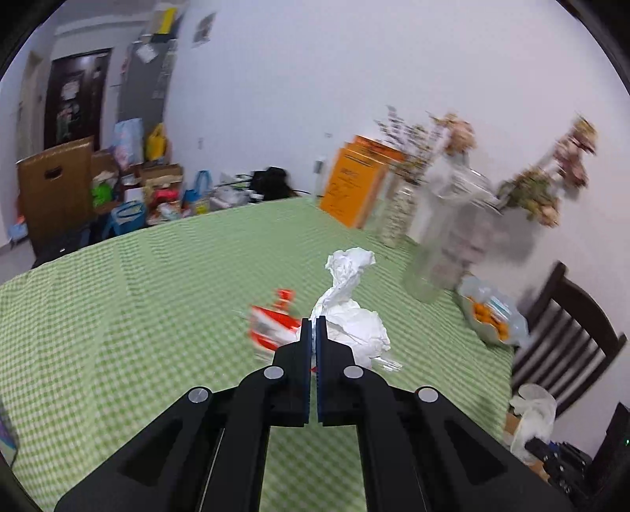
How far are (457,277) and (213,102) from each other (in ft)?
5.478

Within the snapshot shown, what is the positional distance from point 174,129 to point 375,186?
7.008ft

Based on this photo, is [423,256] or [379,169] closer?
[423,256]

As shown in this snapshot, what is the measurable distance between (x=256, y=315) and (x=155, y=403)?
6.33 inches

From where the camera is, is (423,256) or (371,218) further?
(371,218)

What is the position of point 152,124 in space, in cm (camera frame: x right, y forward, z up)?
(-172.0, 184.9, 151.3)

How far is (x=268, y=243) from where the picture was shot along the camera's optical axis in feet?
1.674

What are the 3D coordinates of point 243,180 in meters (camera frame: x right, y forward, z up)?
(-0.305, 1.002, 0.375)

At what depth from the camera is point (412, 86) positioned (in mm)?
545

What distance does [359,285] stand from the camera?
1.524ft

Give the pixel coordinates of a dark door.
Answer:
(75,102)

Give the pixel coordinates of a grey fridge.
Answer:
(146,83)

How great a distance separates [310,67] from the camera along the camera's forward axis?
742 mm

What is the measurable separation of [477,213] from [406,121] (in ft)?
1.259

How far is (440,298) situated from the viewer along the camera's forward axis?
1.625 ft

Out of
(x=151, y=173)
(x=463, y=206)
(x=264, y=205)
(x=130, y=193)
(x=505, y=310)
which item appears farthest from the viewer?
(x=151, y=173)

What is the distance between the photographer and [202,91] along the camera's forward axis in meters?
1.295

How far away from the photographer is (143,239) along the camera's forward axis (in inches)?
16.04

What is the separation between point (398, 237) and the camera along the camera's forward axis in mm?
629
